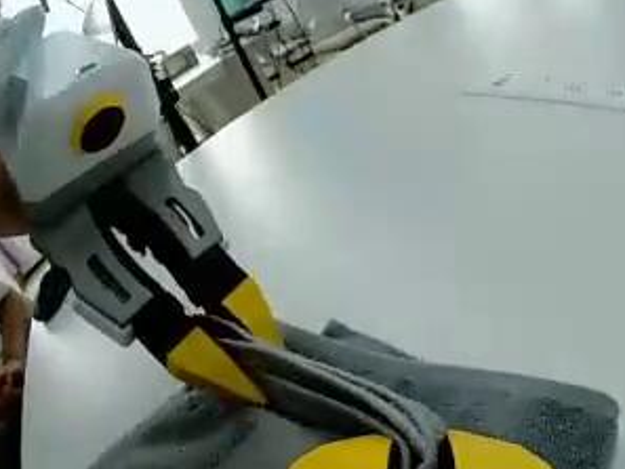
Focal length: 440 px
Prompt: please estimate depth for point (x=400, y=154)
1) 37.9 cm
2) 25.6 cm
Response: 1

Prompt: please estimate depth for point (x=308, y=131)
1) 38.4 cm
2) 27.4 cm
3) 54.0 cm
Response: 3

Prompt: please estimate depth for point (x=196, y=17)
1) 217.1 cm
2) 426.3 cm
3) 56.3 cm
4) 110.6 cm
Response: 2

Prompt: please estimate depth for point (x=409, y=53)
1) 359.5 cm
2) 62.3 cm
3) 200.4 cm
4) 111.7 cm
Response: 2

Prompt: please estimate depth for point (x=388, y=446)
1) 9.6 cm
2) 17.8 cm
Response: 1

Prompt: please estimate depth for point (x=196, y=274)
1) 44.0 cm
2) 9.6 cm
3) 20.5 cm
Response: 3

